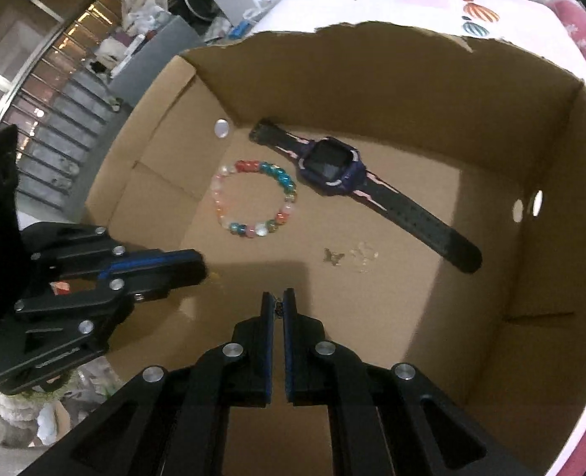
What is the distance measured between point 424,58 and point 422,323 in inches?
6.30

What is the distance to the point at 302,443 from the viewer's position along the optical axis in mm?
151

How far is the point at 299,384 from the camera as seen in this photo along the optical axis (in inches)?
2.65

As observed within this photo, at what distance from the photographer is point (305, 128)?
0.739 ft

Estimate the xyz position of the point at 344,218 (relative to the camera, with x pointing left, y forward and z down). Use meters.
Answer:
(-0.039, 0.190, -0.015)

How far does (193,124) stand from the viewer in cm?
21.4

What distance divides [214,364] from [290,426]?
5.52 inches

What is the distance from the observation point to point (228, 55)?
0.157 meters

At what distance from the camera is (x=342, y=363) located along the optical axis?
0.234 ft

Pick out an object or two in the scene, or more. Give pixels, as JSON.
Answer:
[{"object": "tiny dark trinket", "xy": [278, 306]}]

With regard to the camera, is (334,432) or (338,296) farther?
(338,296)

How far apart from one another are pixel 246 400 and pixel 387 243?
14.1 centimetres

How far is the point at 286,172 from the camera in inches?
8.73

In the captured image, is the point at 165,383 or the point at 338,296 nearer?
the point at 165,383

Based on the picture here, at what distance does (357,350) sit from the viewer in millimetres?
160

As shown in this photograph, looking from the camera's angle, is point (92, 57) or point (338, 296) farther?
point (92, 57)

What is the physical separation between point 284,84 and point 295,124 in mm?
55

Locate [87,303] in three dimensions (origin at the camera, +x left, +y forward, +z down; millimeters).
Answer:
(93, 87, 30)
